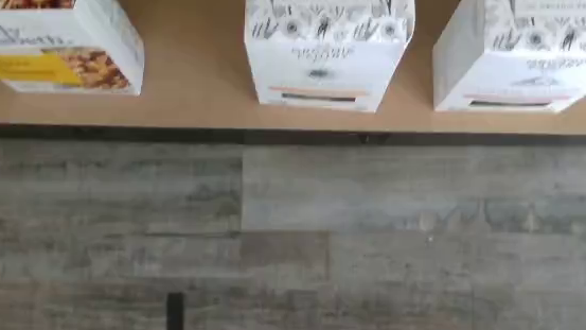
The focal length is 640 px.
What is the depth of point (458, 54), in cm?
53.9
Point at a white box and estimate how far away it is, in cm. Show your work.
Pixel: (330, 24)
Edge pixels: (244, 31), (411, 38)
Size in pixels = √((411 − 244)² + (38 − 31)²) = 167 px
Real size ≈ 12.1 cm
Distance from the camera = focal length × real size / size in pixels = 640 × 12.1 / 167 = 46.4 cm
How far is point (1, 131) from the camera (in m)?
0.715
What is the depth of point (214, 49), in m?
0.664
